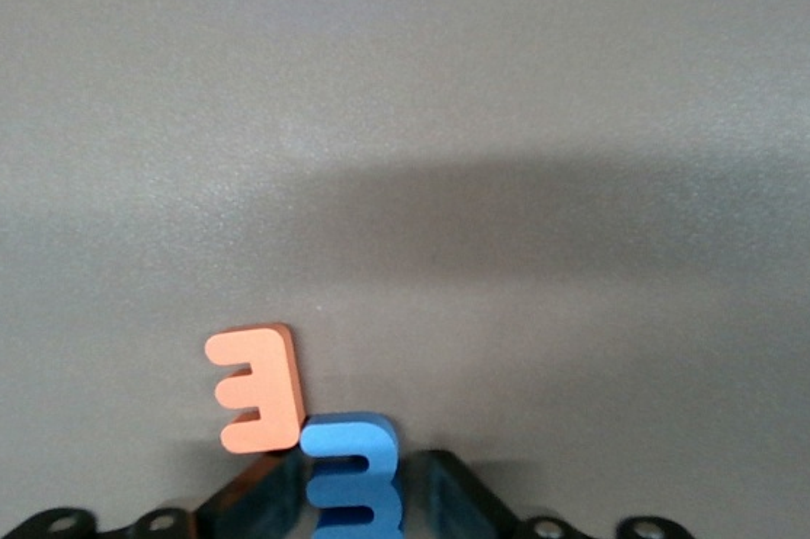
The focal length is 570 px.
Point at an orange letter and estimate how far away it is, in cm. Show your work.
Position in the image: (265, 388)
Endpoints: (245, 327), (267, 451)
Size in pixels = √((267 − 245)² + (451 − 327)²) = 126 px
Physical size ≈ 3.3 cm
Depth = focal length × physical size ÷ size in pixels = 570 × 3.3 ÷ 126 = 14.9 cm
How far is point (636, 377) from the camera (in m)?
0.143
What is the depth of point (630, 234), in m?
0.139
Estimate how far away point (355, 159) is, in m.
0.140
